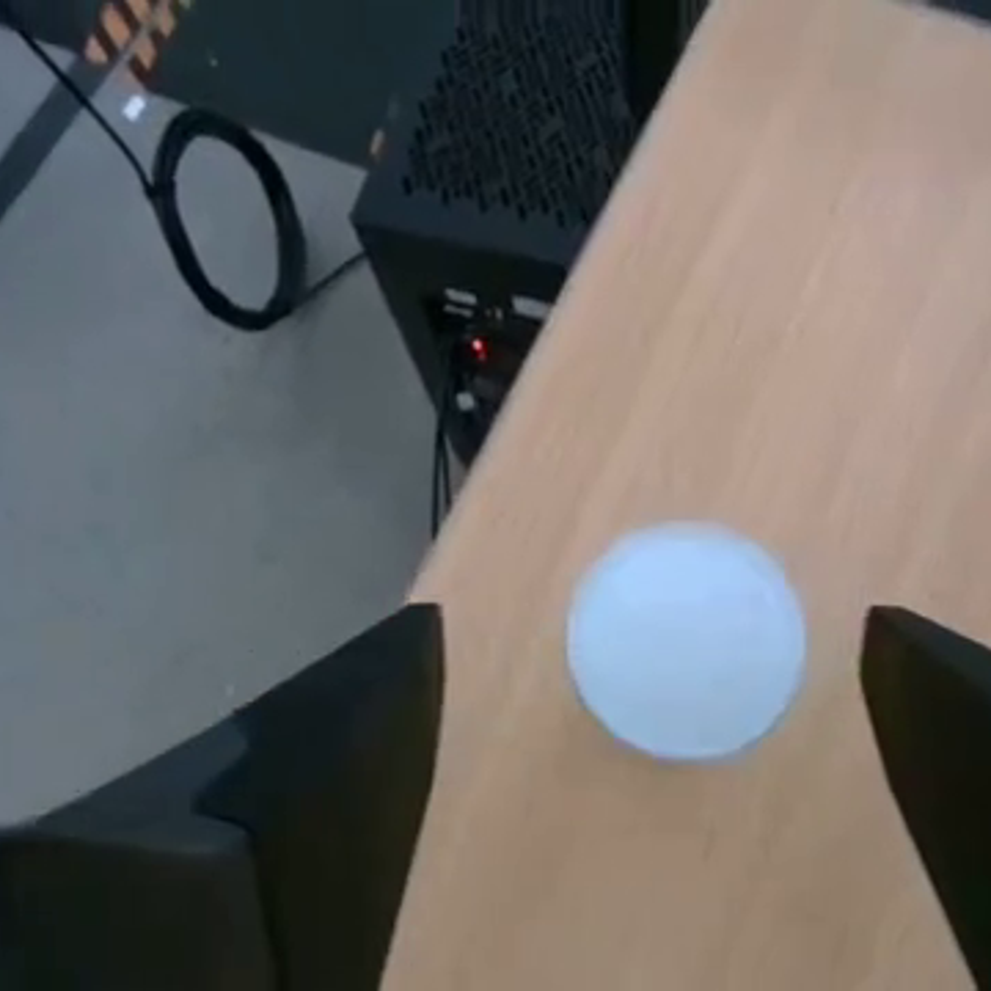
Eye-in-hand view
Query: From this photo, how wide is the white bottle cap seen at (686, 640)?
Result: Somewhere near 25 millimeters.
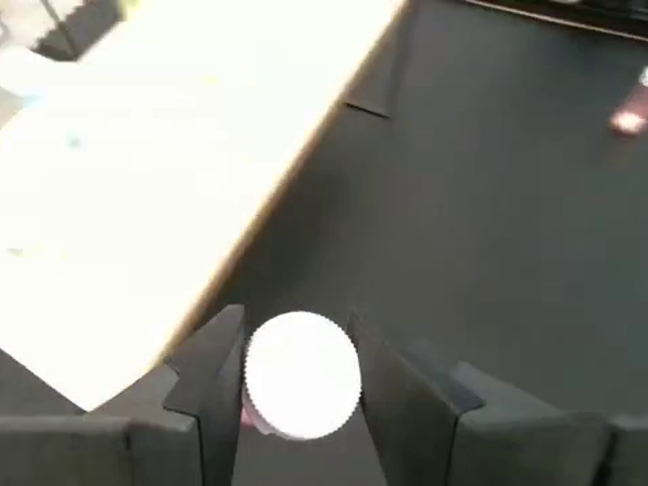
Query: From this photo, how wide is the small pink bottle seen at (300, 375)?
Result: Somewhere near 23 millimeters.
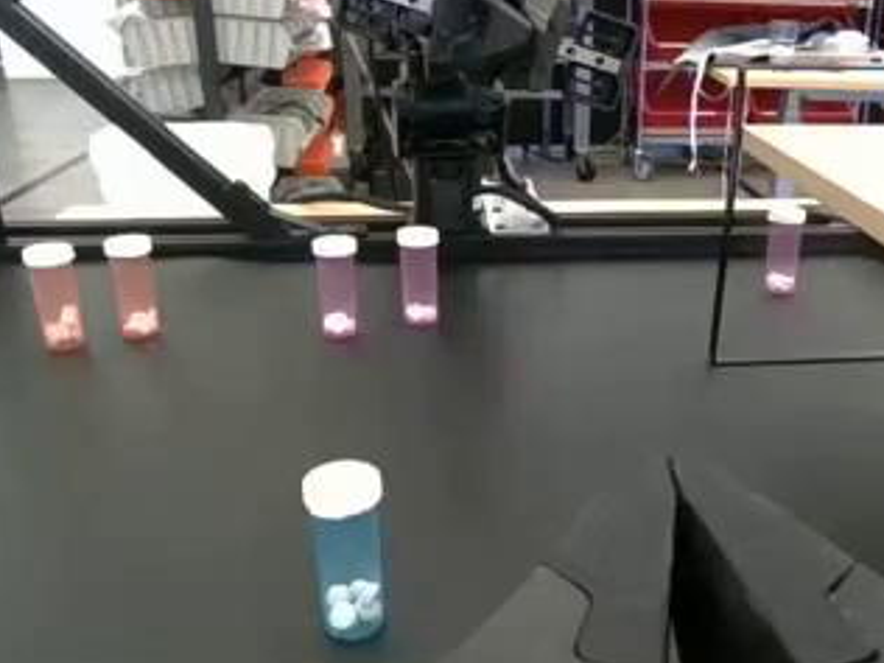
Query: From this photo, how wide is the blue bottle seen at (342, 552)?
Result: Somewhere near 23 millimeters.
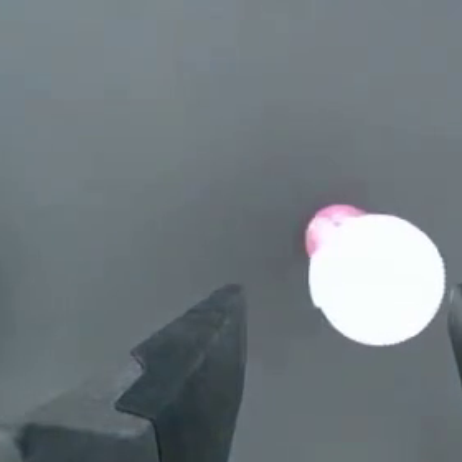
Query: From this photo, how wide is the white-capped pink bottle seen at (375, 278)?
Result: Somewhere near 25 millimeters.
